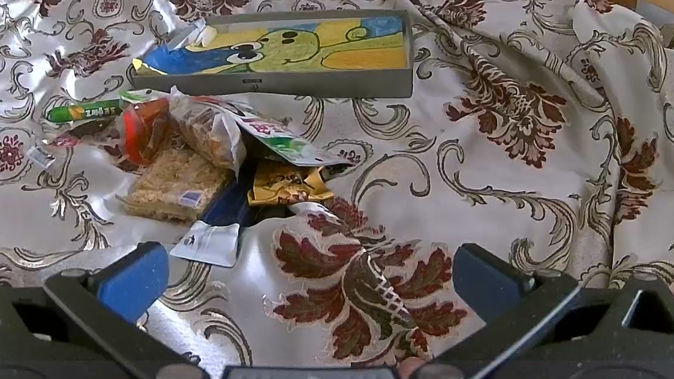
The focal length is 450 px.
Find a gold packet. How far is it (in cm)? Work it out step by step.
Pixel: (283, 187)
Edge pixels: (252, 183), (325, 183)
Apparent size = 325 - 252 = 73 px
Actual size ≈ 5.9 cm
Depth = focal length × actual size / apparent size = 450 × 5.9 / 73 = 36.4 cm
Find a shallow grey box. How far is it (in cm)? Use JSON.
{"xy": [280, 83], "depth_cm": 50.2}
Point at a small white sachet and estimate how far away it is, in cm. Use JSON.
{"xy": [209, 243], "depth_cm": 29.1}
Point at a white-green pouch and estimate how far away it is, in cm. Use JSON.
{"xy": [287, 142], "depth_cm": 38.9}
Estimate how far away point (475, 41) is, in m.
0.572
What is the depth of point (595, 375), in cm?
4.7
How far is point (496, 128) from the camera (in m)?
0.417
